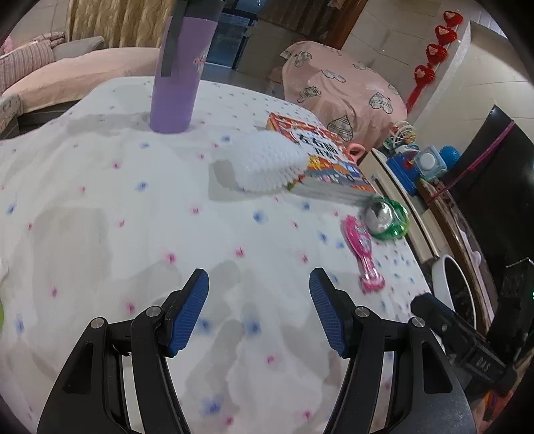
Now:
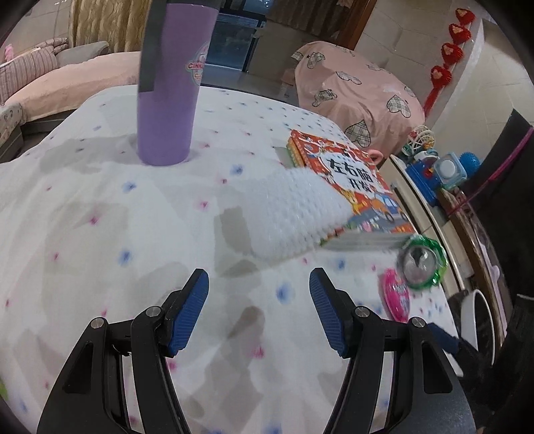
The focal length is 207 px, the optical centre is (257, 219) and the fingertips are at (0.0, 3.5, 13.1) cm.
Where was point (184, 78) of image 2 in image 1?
[190, 70]
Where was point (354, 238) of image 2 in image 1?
[317, 187]
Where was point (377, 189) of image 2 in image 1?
[341, 159]
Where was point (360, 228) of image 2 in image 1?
[321, 178]
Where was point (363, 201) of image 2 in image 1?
[325, 163]
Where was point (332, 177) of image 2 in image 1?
[300, 145]
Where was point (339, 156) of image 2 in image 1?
[309, 133]
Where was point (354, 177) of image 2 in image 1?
[320, 148]
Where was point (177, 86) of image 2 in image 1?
[185, 76]
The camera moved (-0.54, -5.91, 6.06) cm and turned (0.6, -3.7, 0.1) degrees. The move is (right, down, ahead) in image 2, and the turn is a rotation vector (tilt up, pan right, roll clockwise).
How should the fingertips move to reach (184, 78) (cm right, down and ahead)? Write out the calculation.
In image 1: (190, 70)
Lens distortion: too large to triangulate
Estimated depth ≈ 13.1 cm
Right of the camera ≈ -5.9 cm
Down from the camera ≈ -11.4 cm
From the fingertips = (right, down, depth) - fingertips = (-5.9, -11.4, 13.1) - (0.0, 3.5, 13.1) = (-5.9, -14.9, 0.0) cm
Would the fingertips close on that exact spot? no
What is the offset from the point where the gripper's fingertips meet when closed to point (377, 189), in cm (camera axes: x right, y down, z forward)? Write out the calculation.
In image 1: (341, 159)
Lens distortion: too large to triangulate
Estimated depth ≈ 25.9 cm
Right of the camera ≈ 17.4 cm
Down from the camera ≈ -4.3 cm
From the fingertips = (right, down, depth) - fingertips = (17.4, -4.3, 25.9) - (0.0, 3.5, 13.1) = (17.4, -7.8, 12.8) cm
Would the fingertips close on that exact spot? no
